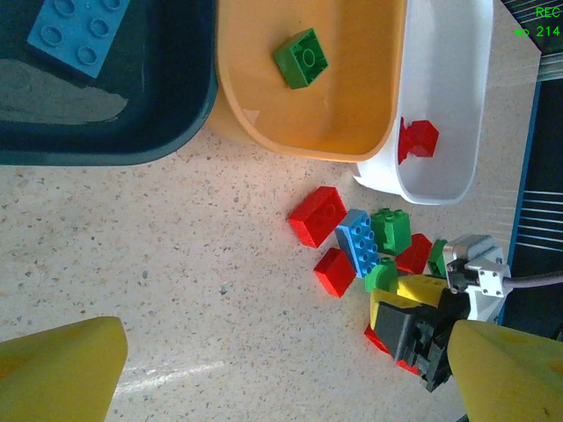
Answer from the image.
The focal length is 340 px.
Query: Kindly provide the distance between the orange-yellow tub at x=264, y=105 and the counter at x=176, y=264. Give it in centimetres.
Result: 13.6 centimeters.
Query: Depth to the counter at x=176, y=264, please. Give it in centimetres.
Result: 24.2 centimeters.
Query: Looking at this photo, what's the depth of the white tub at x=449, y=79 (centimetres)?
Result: 39.3 centimeters.
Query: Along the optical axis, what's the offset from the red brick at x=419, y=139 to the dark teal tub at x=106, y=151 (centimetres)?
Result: -22.4 centimeters.
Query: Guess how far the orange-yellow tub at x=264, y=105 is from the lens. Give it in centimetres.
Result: 26.6 centimeters.
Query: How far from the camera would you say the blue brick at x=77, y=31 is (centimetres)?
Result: 17.1 centimeters.
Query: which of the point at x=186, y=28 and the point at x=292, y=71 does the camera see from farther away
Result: The point at x=292, y=71.
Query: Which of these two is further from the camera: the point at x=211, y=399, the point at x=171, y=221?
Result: The point at x=211, y=399.
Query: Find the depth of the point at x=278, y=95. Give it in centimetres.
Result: 27.3 centimeters.
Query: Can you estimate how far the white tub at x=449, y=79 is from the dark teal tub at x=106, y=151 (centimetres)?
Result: 38.5 centimeters.
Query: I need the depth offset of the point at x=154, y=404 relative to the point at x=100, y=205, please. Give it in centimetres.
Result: 3.7 centimeters.
